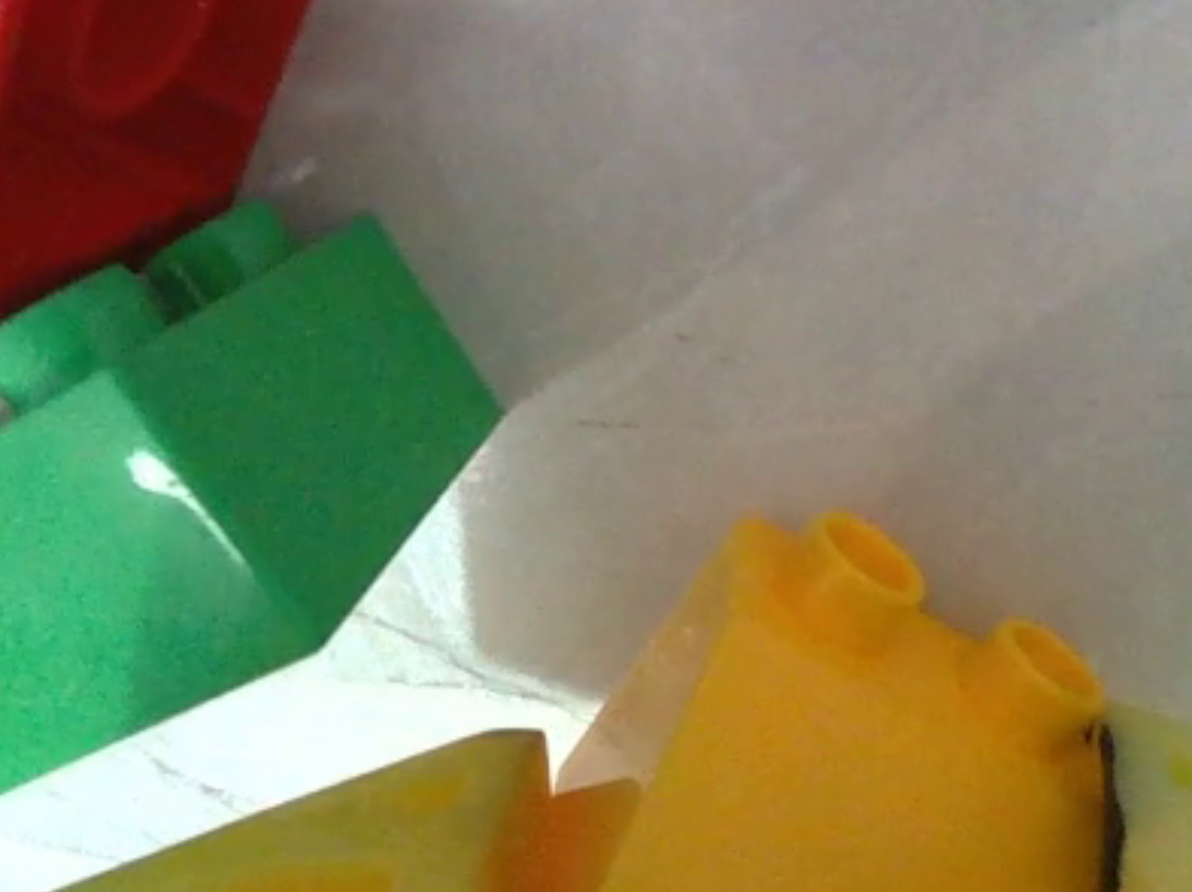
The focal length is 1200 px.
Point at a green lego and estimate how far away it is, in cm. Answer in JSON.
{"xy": [238, 420], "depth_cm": 6.7}
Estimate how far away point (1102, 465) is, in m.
0.090
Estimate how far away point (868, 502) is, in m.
0.094
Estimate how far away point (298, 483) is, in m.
0.070
